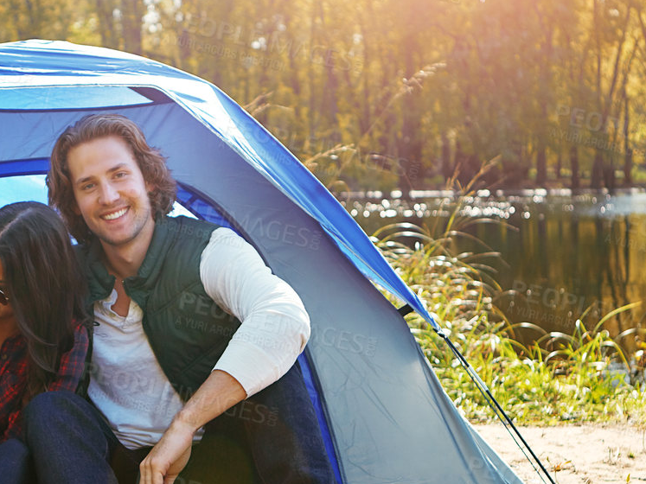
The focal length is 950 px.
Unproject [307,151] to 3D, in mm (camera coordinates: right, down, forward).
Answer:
(-124, -667, 6988)

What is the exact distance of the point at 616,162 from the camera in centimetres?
2617

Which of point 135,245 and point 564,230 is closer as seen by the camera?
point 135,245

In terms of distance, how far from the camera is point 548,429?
169 inches

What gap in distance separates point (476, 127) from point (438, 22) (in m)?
2.14

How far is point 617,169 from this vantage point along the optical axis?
27.8 meters

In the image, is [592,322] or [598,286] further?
[598,286]

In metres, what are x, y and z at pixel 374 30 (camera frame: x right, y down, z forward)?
(0.95, -4.06, 18.32)

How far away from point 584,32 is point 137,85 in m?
17.9

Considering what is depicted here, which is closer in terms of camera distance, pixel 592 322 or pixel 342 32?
pixel 592 322

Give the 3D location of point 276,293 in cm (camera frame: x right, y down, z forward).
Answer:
(-11, 12, 214)

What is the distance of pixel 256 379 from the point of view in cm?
201

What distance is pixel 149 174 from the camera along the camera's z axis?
2456 millimetres

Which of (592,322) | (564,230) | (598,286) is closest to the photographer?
(592,322)

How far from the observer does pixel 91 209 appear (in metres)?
2.37

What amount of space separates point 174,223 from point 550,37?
16983mm

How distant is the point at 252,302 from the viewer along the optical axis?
2141 mm

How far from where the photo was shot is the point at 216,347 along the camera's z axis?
92.3 inches

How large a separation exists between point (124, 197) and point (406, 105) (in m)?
16.8

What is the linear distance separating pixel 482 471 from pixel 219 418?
0.75 metres

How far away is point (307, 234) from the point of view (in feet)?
8.69

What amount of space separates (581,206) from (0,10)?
11.1 meters

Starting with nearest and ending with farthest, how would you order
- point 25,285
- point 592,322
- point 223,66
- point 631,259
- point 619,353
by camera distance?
point 25,285 < point 619,353 < point 592,322 < point 631,259 < point 223,66
